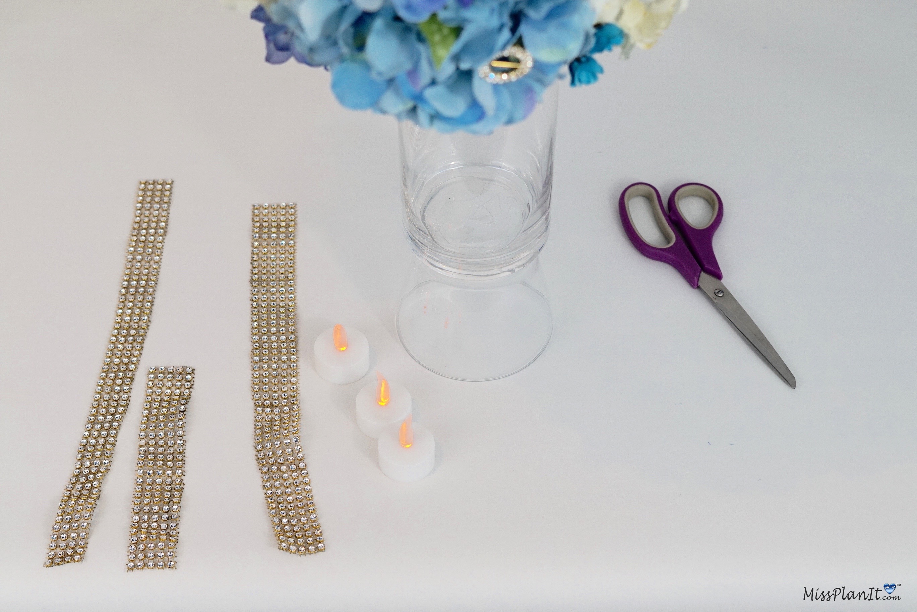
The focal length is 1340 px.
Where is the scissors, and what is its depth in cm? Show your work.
Position in the image: (697, 258)
Edges: (640, 183), (794, 388)
Size in pixels = √((794 - 640)² + (388 - 183)²) = 256 px
Real size ≈ 18.4 cm
Depth = focal length · real size / size in pixels = 1340 · 18.4 / 256 = 96.3 cm
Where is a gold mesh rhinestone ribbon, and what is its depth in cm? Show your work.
Position in the image: (114, 376)
Edges: (61, 563), (163, 181)
Size in pixels = √((163 - 61)² + (563 - 181)²) = 395 px
Real size ≈ 26.9 cm
Depth = focal length · real size / size in pixels = 1340 · 26.9 / 395 = 91.3 cm
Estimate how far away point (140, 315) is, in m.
0.94
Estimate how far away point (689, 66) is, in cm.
110.4
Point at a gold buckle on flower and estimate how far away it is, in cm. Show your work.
Position in the image: (507, 65)
Edges: (480, 76), (531, 56)
Size in pixels = √((531 - 480)² + (76 - 56)²) = 55 px
Real size ≈ 2.9 cm
Depth = focal length · real size / size in pixels = 1340 · 2.9 / 55 = 70.7 cm
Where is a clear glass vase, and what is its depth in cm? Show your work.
Position in the image: (477, 245)
Edges: (466, 380), (488, 135)
Size in pixels = √((488 - 466)² + (380 - 135)²) = 246 px
Real size ≈ 16.9 cm
Depth = focal length · real size / size in pixels = 1340 · 16.9 / 246 = 92.1 cm
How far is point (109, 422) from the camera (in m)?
0.89
